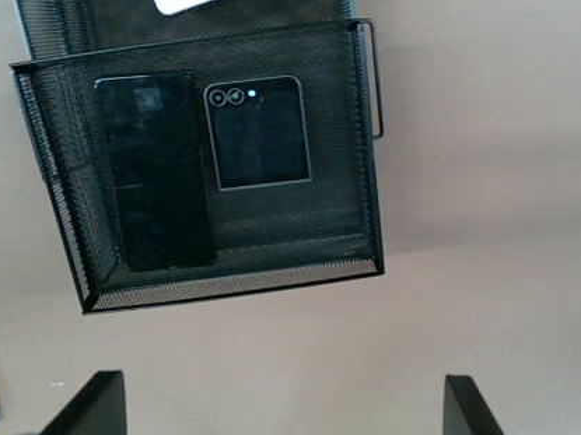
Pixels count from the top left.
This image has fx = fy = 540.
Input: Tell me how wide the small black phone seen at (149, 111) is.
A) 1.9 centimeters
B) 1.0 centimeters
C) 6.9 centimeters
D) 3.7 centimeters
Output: C)
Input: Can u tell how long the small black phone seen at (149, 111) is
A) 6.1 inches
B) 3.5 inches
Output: A)
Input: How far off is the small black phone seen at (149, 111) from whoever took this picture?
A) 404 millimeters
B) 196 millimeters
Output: A)
